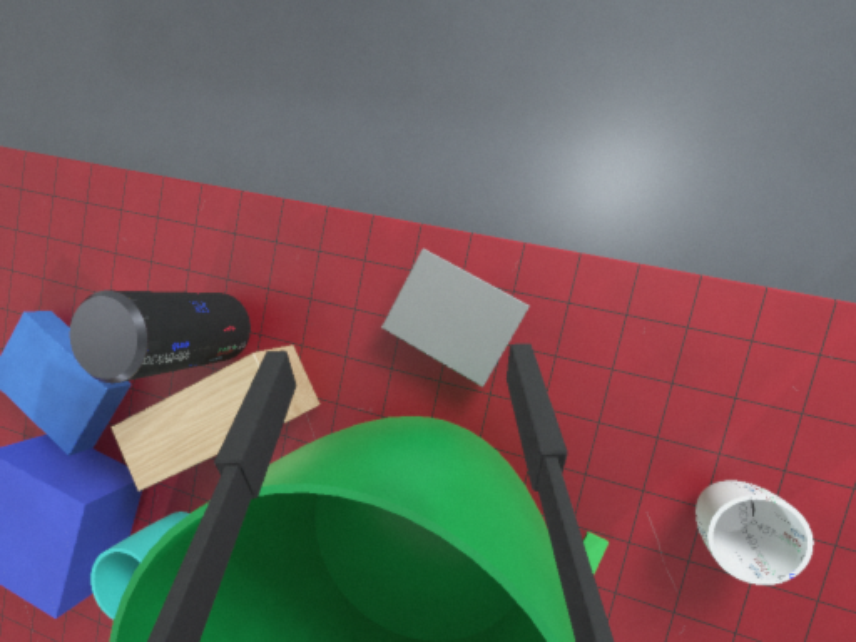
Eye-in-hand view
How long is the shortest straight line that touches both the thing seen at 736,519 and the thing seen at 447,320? 18 centimetres
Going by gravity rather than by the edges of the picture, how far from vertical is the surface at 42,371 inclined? 90 deg
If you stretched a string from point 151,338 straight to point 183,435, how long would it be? 11 centimetres
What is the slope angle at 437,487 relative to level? 89 deg
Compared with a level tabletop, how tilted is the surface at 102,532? 90 deg
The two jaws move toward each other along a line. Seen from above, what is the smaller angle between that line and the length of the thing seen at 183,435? 24 deg
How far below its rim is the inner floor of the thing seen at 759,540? 4 centimetres
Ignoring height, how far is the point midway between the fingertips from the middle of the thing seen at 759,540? 24 centimetres
